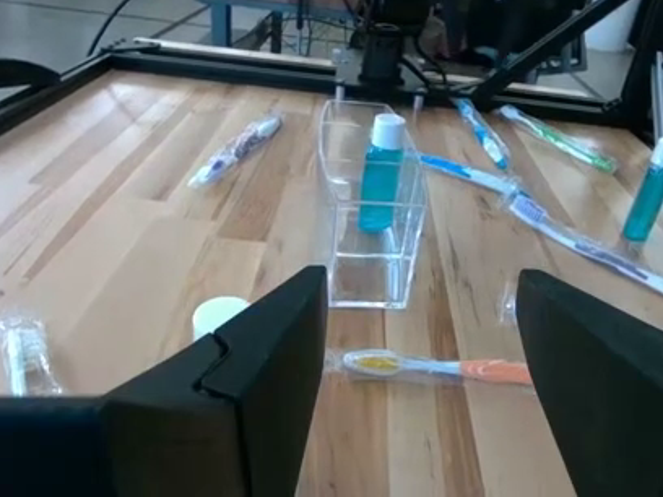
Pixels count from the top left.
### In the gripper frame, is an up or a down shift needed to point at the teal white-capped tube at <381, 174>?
Down.

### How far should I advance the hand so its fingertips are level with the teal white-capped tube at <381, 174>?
0.282 m.

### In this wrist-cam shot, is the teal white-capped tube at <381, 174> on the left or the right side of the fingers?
Left.

